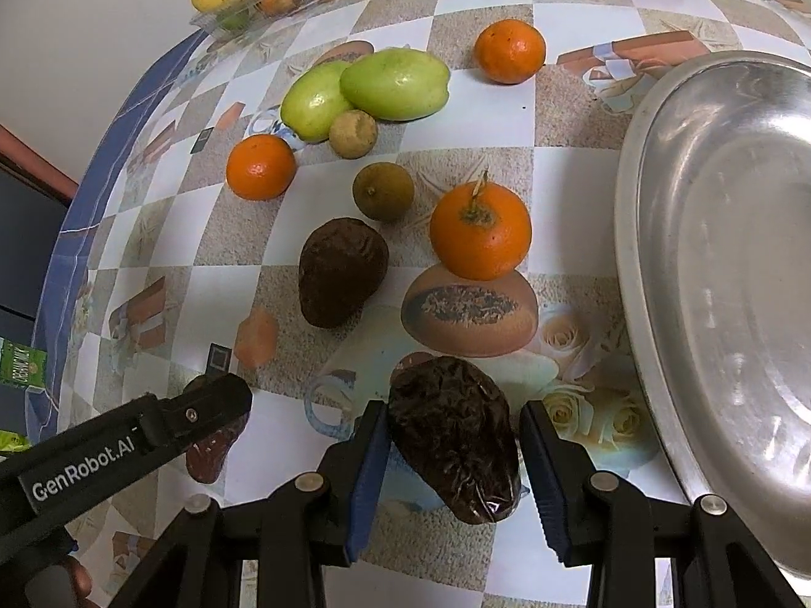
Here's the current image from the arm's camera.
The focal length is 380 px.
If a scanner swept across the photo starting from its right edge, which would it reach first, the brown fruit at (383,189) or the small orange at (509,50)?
The small orange
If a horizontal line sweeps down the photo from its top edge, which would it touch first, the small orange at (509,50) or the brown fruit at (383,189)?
The small orange
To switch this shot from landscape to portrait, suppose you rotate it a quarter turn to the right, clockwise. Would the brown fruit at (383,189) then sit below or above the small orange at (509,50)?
Above
